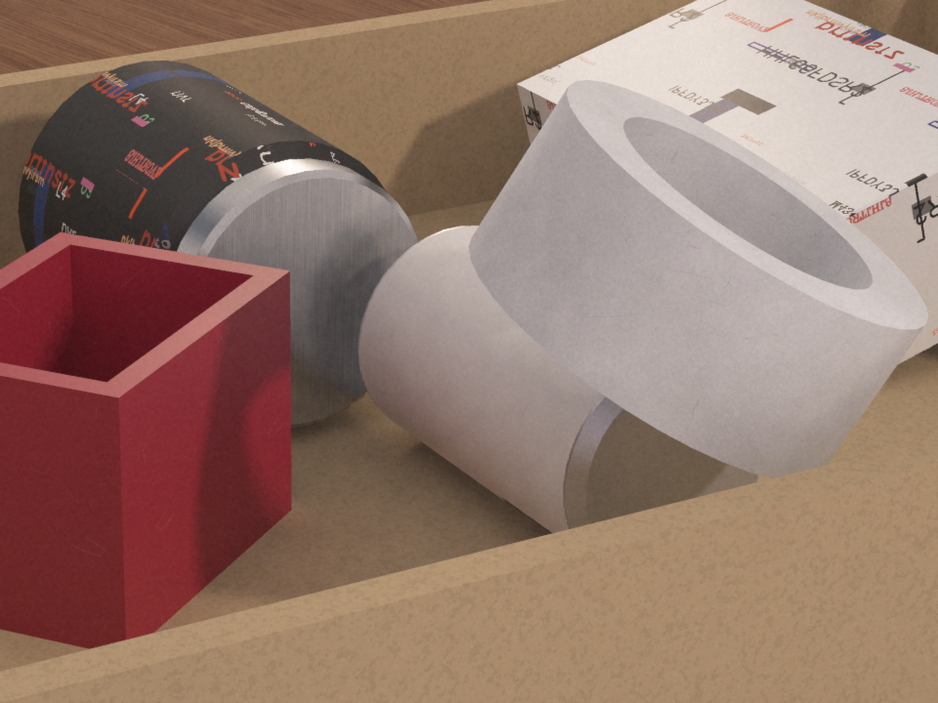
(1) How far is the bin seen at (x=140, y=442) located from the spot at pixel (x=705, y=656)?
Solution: 0.160m
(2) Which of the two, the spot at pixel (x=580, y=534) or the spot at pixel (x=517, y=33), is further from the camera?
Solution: the spot at pixel (x=517, y=33)
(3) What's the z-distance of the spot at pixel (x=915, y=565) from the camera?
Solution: 0.766m
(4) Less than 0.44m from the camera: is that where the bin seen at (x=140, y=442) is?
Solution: nope
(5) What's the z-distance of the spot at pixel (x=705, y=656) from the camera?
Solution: 0.740m
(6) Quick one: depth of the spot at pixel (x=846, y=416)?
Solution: 0.786m
